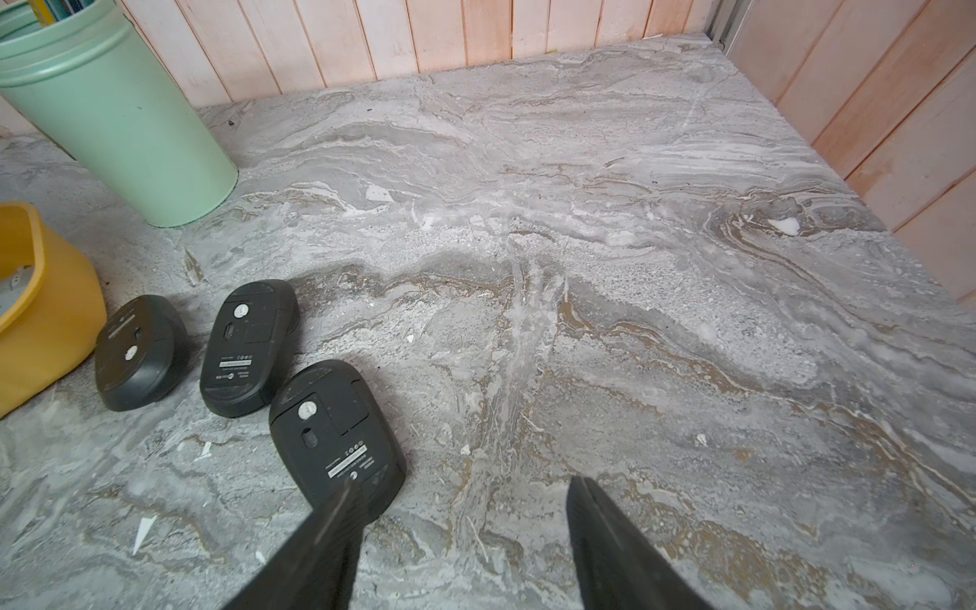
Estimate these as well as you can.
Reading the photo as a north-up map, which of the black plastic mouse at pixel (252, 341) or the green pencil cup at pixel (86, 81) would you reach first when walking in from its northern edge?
the green pencil cup

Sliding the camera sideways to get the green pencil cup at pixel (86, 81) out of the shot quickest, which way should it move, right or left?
right

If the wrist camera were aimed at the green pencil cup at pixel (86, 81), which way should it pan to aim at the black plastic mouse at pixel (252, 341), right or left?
right

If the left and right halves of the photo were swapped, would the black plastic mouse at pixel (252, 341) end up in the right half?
yes

